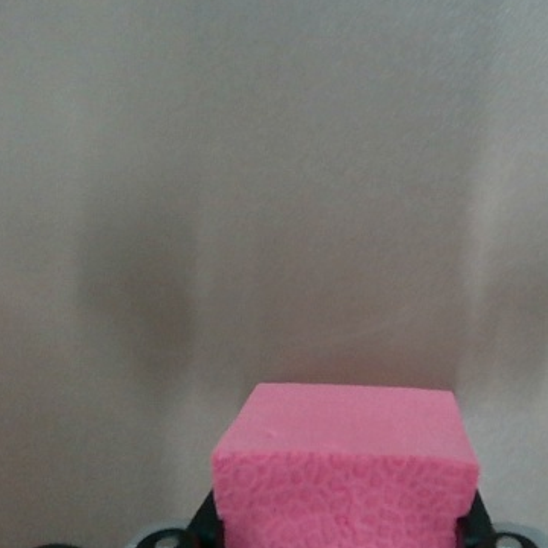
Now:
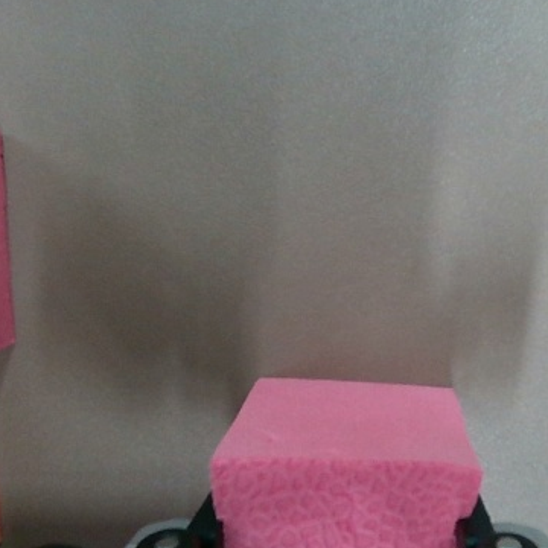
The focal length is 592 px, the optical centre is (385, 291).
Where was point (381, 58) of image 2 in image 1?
[291, 203]
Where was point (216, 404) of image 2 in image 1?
[140, 517]
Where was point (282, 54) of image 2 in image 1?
[198, 199]
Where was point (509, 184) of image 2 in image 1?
[415, 321]
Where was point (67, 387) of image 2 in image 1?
[3, 498]
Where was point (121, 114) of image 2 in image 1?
[50, 253]
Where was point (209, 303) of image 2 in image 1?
[132, 426]
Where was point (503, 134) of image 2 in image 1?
[409, 274]
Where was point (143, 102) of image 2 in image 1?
[70, 242]
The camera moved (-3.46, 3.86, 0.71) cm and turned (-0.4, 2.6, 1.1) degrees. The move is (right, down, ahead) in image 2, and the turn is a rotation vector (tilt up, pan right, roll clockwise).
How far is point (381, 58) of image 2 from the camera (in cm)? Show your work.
Same point in image 1: (291, 203)
Lens distortion: small
Without the rotation = (291, 203) rotated by (0.4, -2.6, -1.1) degrees = (261, 200)
Parallax in y = 200 - 58 = 142 px
Pixels from centre = 200 - 291 = -91 px
Depth = (focal length * move down - pixels from centre * move ahead) / parallax = (592 * 3.86 - (-91) * 0.71) / 142 = (2285.12 - (-64.61)) / 142 = 2349.73 / 142 = 16.5 cm
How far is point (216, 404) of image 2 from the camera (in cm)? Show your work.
Same point in image 1: (140, 517)
Lens distortion: small
Without the rotation = (140, 517) rotated by (0.4, -2.6, -1.1) degrees = (113, 522)
Parallax in y = 522 - 404 = 118 px
Pixels from centre = 522 - 291 = 231 px
Depth = (focal length * move down - pixels from centre * move ahead) / parallax = (592 * 3.86 - 231 * 0.71) / 118 = (2285.12 - 164.01) / 118 = 2121.11 / 118 = 18.0 cm
